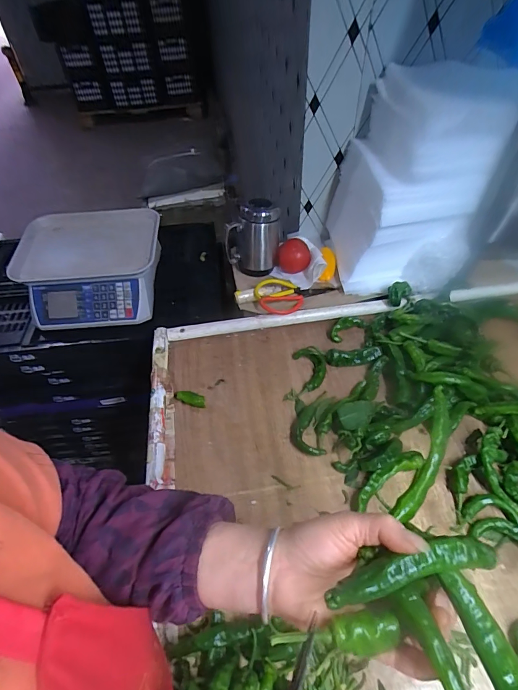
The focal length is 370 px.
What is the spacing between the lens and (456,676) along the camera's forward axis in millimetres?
211

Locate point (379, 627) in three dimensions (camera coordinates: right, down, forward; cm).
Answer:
(7.7, 18.0, 23.9)

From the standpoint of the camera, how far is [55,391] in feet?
2.906

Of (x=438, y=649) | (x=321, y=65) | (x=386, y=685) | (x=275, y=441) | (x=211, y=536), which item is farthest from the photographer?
(x=321, y=65)

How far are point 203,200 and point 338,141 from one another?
0.826 m

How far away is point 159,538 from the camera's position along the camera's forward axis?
0.291 meters

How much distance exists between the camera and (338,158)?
2.586 feet

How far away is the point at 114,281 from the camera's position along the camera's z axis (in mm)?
750

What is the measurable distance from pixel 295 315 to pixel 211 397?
233 millimetres

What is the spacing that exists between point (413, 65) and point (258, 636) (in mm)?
912

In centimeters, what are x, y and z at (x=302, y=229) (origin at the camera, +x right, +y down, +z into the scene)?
(10.4, -27.4, 89.1)

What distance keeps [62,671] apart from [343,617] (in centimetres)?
16.4

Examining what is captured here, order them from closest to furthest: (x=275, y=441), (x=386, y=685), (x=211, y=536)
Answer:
(x=211, y=536) < (x=386, y=685) < (x=275, y=441)

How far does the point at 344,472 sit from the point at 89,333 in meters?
0.560

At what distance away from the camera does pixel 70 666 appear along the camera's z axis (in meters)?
0.200

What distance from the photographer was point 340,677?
0.399 meters

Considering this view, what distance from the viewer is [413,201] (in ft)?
2.113

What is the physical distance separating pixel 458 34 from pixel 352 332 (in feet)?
1.790

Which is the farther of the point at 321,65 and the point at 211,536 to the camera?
the point at 321,65

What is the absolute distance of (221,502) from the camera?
0.330 meters

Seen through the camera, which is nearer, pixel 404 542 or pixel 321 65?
pixel 404 542

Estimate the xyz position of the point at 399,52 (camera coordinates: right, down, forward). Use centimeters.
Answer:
(24.6, -51.4, 65.8)

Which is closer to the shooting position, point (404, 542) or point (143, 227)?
point (404, 542)
